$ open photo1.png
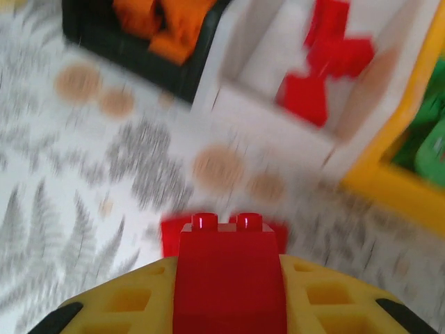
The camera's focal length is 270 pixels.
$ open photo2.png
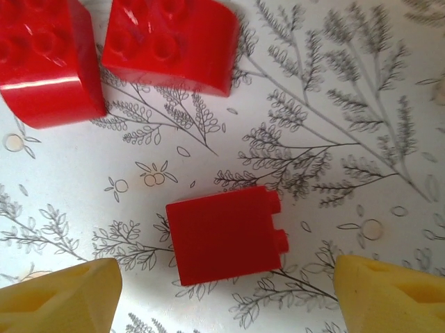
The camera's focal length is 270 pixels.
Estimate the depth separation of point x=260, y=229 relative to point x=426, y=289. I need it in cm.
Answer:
2.9
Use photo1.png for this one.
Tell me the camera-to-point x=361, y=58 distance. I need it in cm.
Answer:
22.3
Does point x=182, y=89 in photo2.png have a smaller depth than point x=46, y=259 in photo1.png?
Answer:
Yes.
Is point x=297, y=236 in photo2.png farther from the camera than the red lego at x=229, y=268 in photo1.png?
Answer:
Yes.
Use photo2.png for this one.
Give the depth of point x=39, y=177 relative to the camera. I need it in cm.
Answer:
11.8
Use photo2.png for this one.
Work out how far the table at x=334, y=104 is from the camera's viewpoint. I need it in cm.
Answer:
11.5
